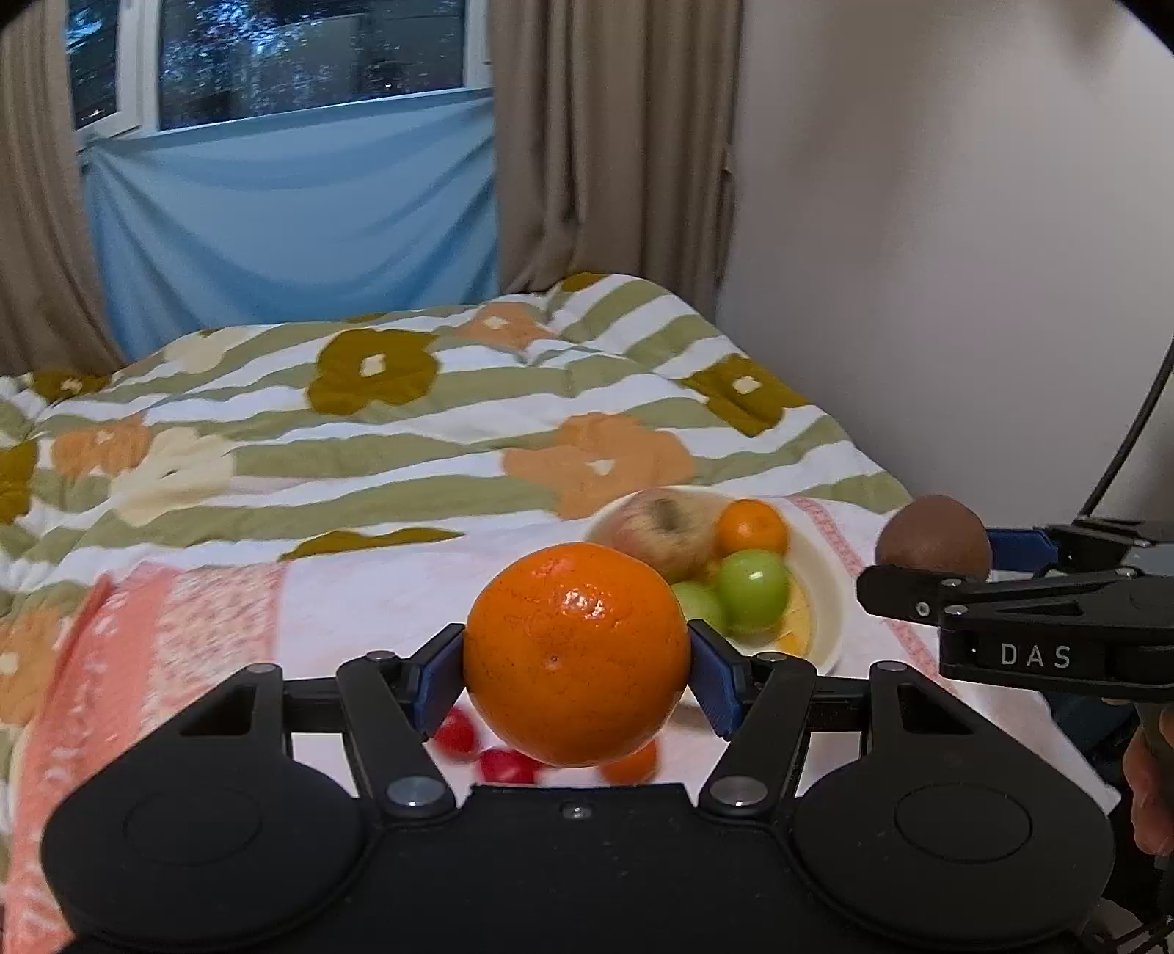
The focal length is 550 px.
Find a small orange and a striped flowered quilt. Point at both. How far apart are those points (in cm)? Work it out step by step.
Small orange: pixel (577, 637), depth ≈ 12.2 cm
Striped flowered quilt: pixel (263, 442), depth ≈ 77.4 cm
Difference in the image plane ≈ 52.5 cm
Depth difference = 77.4 - 12.2 = 65.2 cm
Distance = √(difference in the image plane² + depth difference²) = √(52.5² + 65.2²) = 83.7 cm
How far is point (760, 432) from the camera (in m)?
0.890
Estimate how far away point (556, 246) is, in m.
1.183
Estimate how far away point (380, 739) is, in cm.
7.3
